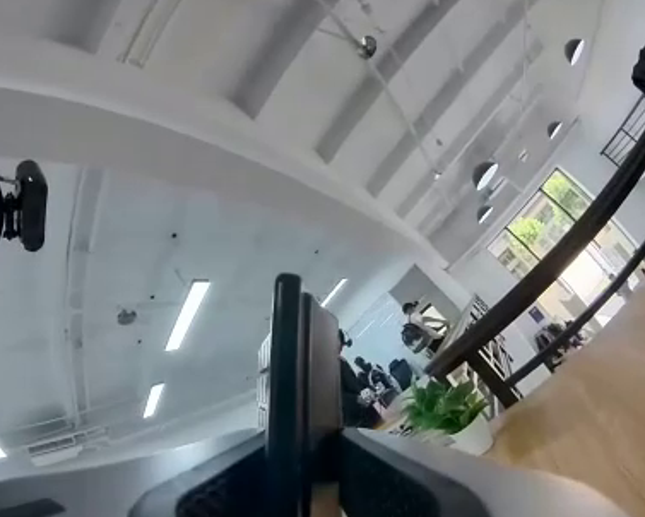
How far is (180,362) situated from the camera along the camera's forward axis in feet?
15.299

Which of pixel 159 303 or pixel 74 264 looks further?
pixel 159 303

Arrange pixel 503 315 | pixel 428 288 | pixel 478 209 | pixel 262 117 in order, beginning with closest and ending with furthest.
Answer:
1. pixel 503 315
2. pixel 262 117
3. pixel 428 288
4. pixel 478 209

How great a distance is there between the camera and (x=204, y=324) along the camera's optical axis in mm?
4516

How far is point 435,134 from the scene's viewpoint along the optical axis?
15.172 feet

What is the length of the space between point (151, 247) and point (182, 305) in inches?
35.03

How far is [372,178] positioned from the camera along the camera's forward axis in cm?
490.7

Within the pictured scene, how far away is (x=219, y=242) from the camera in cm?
356.8

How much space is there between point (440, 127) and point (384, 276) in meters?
3.413

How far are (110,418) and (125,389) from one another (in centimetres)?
67.5

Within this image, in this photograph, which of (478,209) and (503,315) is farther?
(478,209)

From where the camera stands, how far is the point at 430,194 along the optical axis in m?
5.989

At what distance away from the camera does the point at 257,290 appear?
5025mm

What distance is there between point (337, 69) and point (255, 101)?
4.103ft

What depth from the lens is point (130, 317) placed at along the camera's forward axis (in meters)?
2.118

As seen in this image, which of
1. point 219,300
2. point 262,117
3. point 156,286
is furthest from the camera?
point 219,300

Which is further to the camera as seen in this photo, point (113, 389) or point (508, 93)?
point (508, 93)

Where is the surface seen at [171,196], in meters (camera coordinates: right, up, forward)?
(-1.634, 0.731, 2.612)

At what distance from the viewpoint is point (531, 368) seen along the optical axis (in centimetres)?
74.6

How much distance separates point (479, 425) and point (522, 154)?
775.3 centimetres

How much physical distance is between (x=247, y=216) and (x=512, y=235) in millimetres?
7344

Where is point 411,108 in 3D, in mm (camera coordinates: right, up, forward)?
(1490, 2549, 4097)

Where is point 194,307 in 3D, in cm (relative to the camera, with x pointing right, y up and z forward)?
(-142.9, -51.3, 265.0)
